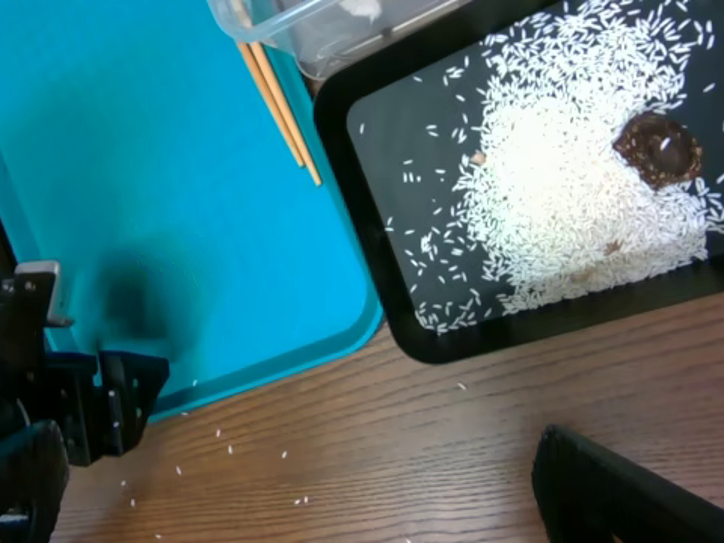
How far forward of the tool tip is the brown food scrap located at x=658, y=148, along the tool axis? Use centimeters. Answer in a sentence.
The brown food scrap located at x=658, y=148 lies ahead of the gripper tips, along the gripper axis, by 18.9 cm.
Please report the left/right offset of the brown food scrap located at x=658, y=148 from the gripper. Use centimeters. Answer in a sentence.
For the fingers to line up with the brown food scrap located at x=658, y=148, the hand should shift 18.9 cm right.
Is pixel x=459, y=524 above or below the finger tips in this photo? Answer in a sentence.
Pixel x=459, y=524 appears below the finger tips in the photo.
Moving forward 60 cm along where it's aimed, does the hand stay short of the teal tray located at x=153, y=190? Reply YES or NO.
NO
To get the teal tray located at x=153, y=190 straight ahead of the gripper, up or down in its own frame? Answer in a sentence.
To aim directly at the teal tray located at x=153, y=190, the end effector must shift, in its own frame, down.
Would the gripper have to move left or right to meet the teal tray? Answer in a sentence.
The lateral correction needed for the teal tray is to the left.
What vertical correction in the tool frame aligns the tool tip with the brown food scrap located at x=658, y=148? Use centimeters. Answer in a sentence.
For the arm to point straight at the brown food scrap located at x=658, y=148, its up/down shift in the gripper's own frame is 2.3 cm up.
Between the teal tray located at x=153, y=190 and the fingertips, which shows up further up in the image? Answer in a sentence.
In the image, the teal tray located at x=153, y=190 appears further up.
